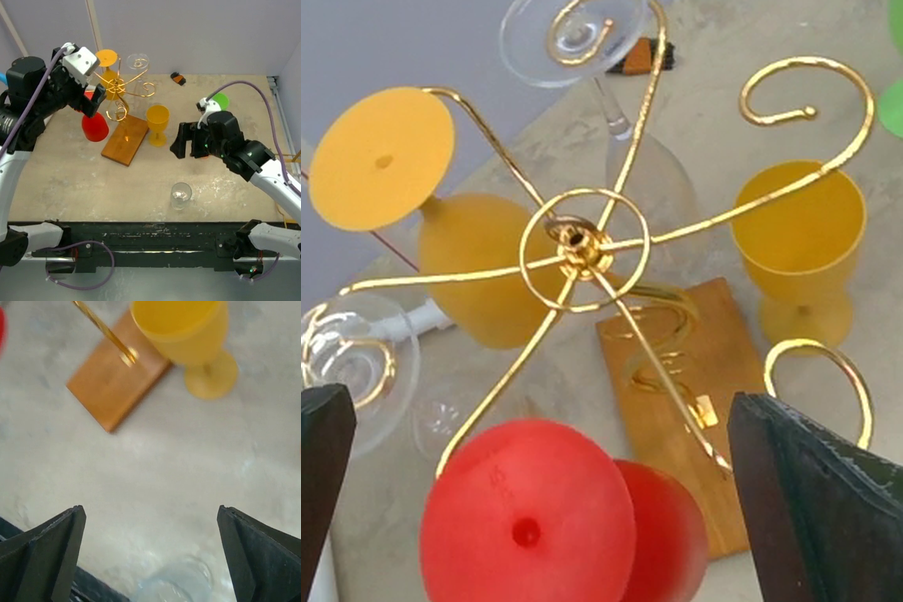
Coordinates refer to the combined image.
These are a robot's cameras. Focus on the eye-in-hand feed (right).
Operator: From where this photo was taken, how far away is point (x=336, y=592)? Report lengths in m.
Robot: 0.576 m
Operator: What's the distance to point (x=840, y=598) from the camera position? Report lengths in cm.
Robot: 8.9 cm
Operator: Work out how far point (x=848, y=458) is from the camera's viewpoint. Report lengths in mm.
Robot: 99 mm
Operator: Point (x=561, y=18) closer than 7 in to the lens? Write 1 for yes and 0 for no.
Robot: 0
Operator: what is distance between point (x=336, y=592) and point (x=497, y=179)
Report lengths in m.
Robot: 0.425 m
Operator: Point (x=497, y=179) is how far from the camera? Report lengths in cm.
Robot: 72.2 cm
